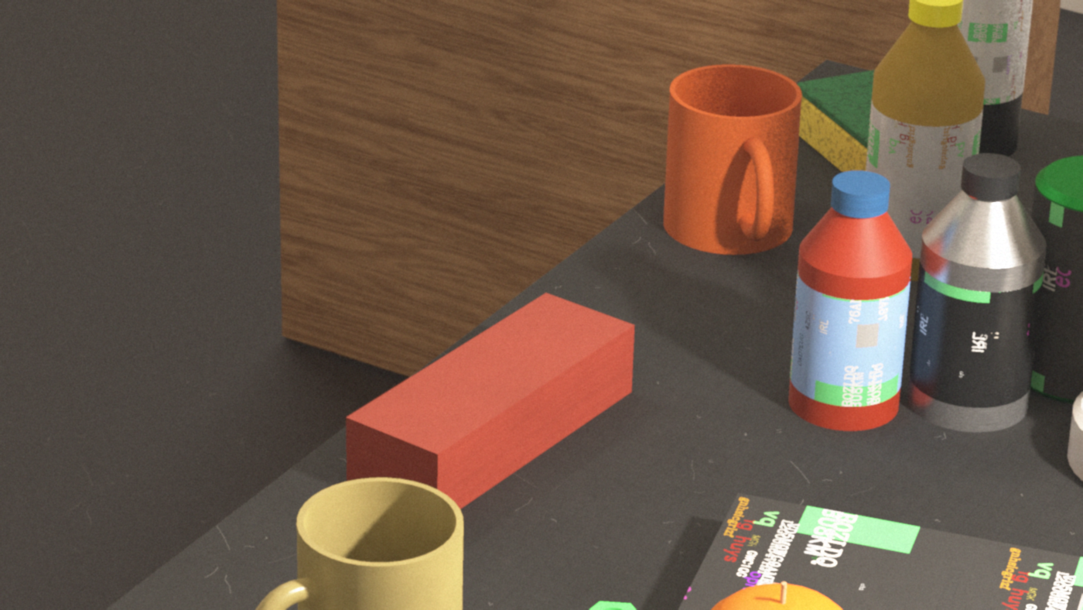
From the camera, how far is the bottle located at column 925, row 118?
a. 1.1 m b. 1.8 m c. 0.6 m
b.
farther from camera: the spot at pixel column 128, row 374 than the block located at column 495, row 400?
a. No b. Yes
b.
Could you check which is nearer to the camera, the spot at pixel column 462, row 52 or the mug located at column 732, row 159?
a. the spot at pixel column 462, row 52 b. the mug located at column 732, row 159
b.
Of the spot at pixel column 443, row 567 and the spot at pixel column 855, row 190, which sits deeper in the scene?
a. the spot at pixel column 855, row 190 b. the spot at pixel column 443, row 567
a.
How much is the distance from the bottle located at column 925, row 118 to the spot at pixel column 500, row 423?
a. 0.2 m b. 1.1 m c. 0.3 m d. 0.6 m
c.
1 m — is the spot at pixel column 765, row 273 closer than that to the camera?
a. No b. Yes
a.
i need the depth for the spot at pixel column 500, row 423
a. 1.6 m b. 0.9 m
a.
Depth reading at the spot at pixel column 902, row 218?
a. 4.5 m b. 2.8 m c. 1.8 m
c.
